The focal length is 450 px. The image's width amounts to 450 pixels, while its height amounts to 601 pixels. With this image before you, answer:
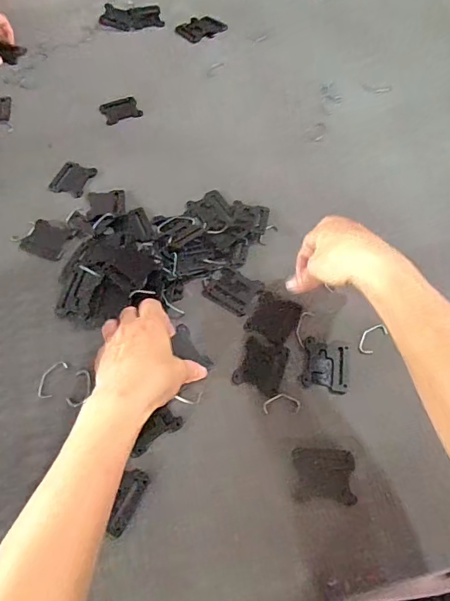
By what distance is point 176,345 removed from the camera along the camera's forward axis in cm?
41.0

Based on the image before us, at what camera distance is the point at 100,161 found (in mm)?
572

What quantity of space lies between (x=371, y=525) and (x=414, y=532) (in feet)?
0.110

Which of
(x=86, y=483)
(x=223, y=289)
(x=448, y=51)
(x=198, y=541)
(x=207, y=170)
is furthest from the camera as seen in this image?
(x=448, y=51)

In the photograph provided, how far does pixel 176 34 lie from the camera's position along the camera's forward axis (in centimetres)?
72.1

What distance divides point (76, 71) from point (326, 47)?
1.255 feet

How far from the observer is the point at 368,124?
0.594 m

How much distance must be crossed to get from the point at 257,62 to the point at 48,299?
1.533 ft

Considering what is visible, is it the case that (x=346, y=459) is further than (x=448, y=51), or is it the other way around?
(x=448, y=51)

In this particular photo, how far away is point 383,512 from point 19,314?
1.251 ft

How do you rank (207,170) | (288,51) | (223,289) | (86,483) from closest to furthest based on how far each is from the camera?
(86,483), (223,289), (207,170), (288,51)

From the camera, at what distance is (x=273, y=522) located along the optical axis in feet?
1.158

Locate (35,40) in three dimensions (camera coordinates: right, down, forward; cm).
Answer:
(-30.5, -41.6, 71.4)

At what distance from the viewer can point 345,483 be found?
369 mm

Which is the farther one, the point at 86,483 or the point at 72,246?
the point at 72,246

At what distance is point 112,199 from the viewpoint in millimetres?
527

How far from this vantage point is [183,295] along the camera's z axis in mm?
461

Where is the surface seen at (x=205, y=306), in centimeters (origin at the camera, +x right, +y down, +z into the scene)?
(-2.0, 0.6, 45.6)

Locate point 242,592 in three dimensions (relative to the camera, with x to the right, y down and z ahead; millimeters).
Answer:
(13, 216, 330)

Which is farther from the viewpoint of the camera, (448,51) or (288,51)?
(288,51)

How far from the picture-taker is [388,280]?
31.9 cm

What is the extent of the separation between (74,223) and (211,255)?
0.161 metres

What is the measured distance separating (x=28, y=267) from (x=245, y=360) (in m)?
0.257
